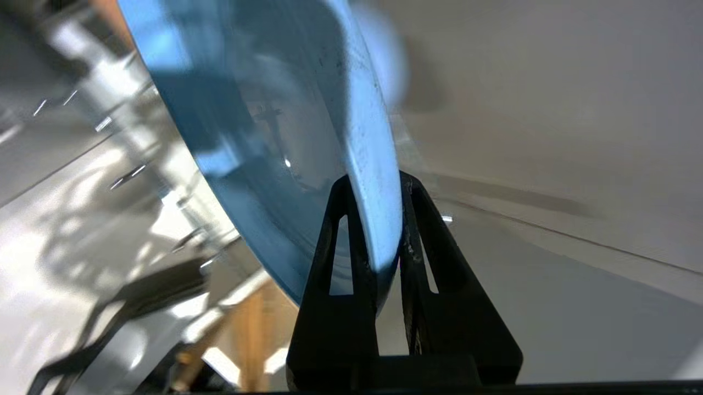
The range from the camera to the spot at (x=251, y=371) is 30.5 centimetres.
